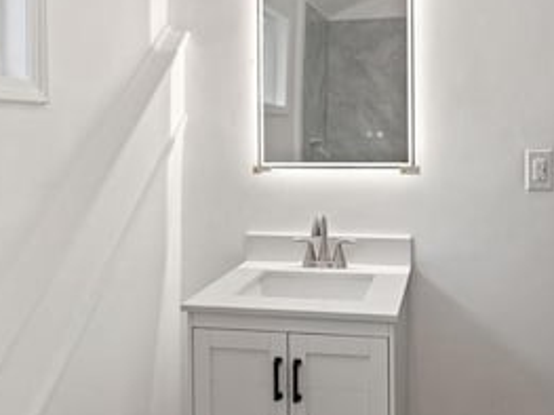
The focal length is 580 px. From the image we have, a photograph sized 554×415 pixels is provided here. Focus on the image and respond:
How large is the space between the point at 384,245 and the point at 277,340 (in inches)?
22.6

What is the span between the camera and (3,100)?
58.6 inches

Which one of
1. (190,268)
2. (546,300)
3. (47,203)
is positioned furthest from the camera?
(190,268)

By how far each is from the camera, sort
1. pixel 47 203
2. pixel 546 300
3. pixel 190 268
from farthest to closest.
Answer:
pixel 190 268
pixel 546 300
pixel 47 203

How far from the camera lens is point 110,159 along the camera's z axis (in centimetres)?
194

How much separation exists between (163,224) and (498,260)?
125cm

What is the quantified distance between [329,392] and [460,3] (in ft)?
4.50

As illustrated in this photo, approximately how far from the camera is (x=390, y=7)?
6.68ft

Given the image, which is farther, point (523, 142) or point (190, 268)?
point (190, 268)

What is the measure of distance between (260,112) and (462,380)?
1.24m

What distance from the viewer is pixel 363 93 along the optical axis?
2.12 metres

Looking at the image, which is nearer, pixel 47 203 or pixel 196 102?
pixel 47 203

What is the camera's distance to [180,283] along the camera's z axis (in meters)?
2.45

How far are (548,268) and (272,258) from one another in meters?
1.02

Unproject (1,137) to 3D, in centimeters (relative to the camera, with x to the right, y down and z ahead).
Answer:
(-64, -18, 151)

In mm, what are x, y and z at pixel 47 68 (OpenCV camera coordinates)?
(-601, -385, 1643)

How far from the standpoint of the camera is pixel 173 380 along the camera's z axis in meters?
2.46

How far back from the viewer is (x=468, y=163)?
79.9 inches

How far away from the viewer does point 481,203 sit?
2.03 metres

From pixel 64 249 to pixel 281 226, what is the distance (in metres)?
0.80

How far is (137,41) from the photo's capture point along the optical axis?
6.89 feet

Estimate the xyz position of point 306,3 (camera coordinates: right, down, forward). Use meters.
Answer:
(0.12, -0.78, 2.14)
